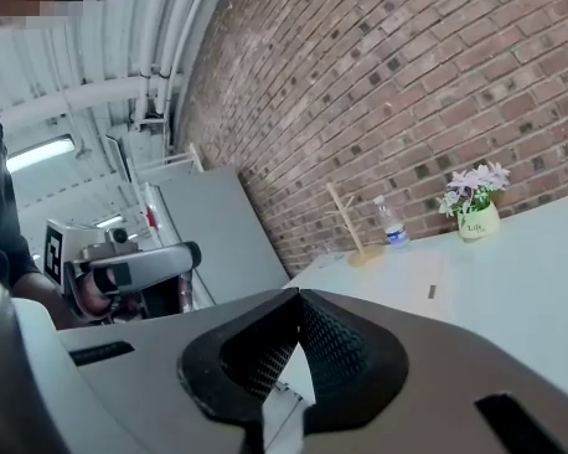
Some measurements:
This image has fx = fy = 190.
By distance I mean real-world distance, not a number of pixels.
Point (325, 166) and point (351, 133) are 193mm apart.
The picture puts point (220, 247) at a depth of 1063mm.
The estimated depth of point (351, 133) from the camera is 614mm.
Of point (325, 166) and point (270, 129), the camera is farther from point (270, 129).
The difference in camera distance, point (262, 218) minus point (280, 55), is 698mm.
